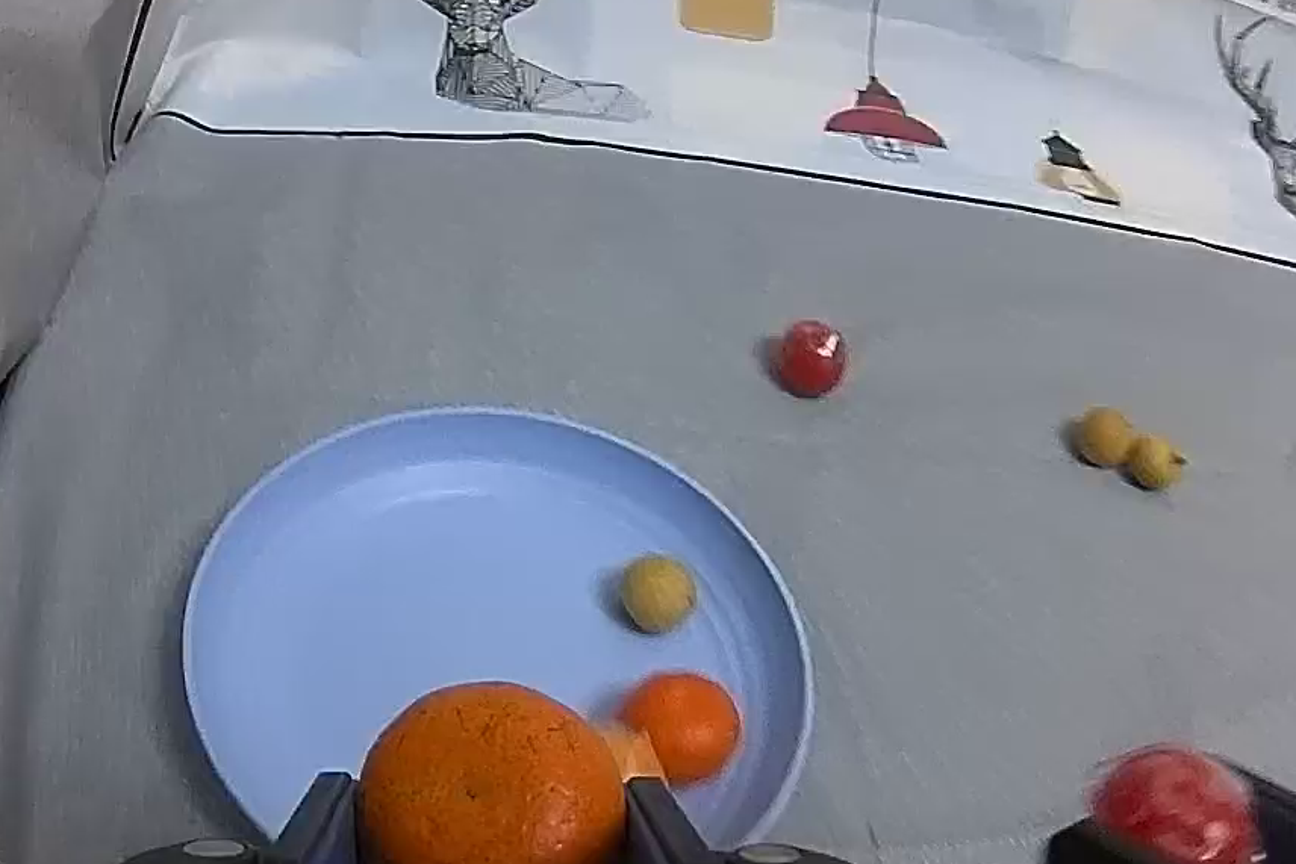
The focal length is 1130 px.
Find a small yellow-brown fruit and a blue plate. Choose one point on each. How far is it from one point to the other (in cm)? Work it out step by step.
Small yellow-brown fruit: at (659, 590), depth ≈ 37.3 cm
Blue plate: at (373, 565), depth ≈ 38.2 cm
Difference in the image plane ≈ 9.6 cm
Depth difference = 38.2 - 37.3 = 0.9 cm
Total distance = √(difference in the image plane² + depth difference²) = √(9.6² + 0.9²) = 9.6 cm
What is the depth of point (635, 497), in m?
0.41
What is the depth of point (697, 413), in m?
0.47
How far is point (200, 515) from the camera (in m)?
0.39
